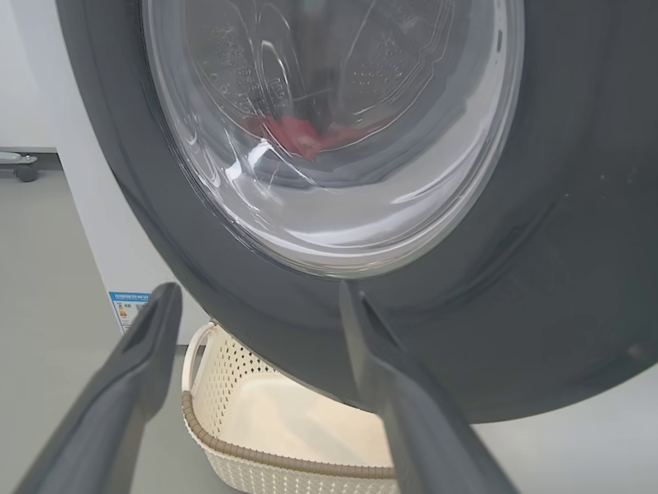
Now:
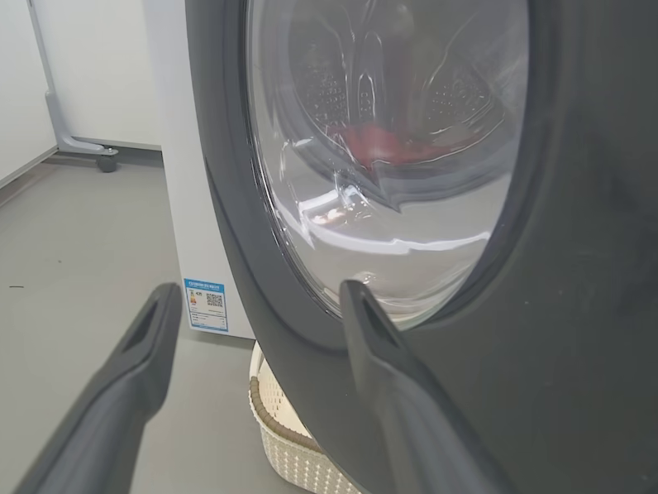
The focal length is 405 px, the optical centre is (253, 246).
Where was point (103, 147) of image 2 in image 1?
[20, 155]
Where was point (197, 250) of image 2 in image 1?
[116, 259]
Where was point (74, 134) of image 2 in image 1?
out of view
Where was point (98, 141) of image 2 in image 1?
[13, 149]
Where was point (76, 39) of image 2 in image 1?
out of view
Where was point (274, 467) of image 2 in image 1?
[222, 473]
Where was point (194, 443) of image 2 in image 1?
[137, 461]
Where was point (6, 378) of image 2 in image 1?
out of view
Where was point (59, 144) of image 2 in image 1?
out of view
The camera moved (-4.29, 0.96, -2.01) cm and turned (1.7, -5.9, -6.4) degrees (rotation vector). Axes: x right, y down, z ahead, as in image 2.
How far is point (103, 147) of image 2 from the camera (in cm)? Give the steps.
Match in image 1: (20, 155)
Lens distortion: small
Without the rotation = (20, 155) rotated by (-1.7, 5.9, 6.4) degrees = (84, 150)
Shift in x = 84 − 103 = -19 px
Pixels from centre = 84 − 253 = -169 px
Depth = (focal length × move right − pixels from centre × move ahead) / shift = (405 × (-4.29) − (-169) × (-2.01)) / (-19) = (-1737.45 − 339.69) / (-19) = -2077.14 / (-19) = 109.3 cm
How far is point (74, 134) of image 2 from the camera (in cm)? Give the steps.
Match in image 1: out of view, so can't triangulate
Depth by eye ≈ 114.4 cm
